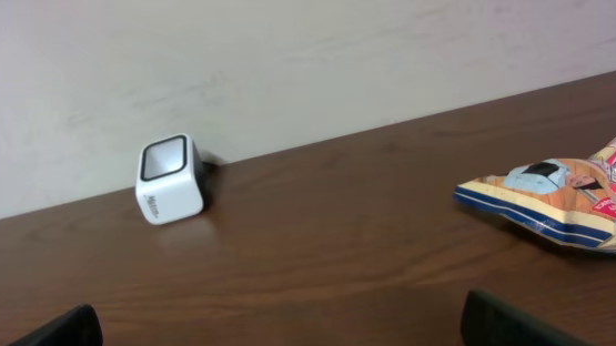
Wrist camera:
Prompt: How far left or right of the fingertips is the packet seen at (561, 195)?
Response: right 8.6 inches

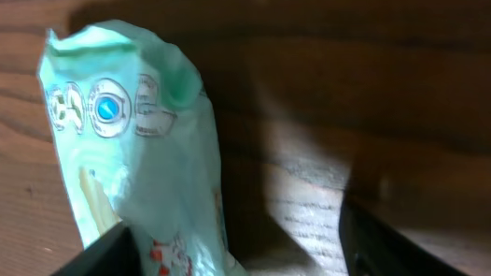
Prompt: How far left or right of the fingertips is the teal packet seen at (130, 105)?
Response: left 1.0 inches

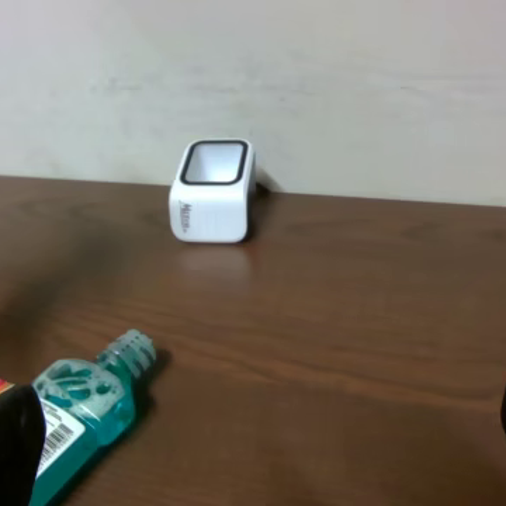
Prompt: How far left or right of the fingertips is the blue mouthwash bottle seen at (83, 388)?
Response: left 4.4 inches

